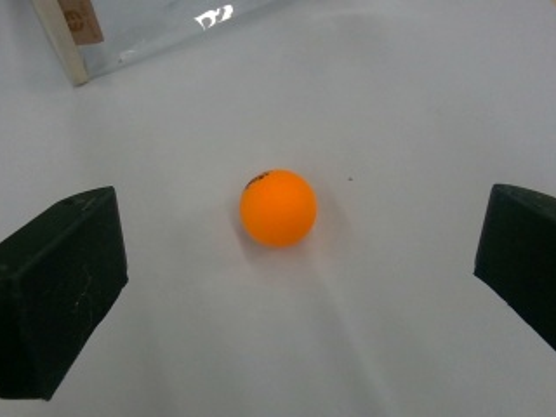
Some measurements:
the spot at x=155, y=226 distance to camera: 8.5 in.
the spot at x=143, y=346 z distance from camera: 7.5 in.
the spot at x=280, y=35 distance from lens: 10.7 in.
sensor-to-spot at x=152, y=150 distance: 9.3 in.
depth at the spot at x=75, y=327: 2.8 in.
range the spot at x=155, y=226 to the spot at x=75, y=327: 5.9 in.
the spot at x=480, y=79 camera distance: 9.8 in.
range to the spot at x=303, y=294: 7.8 in.
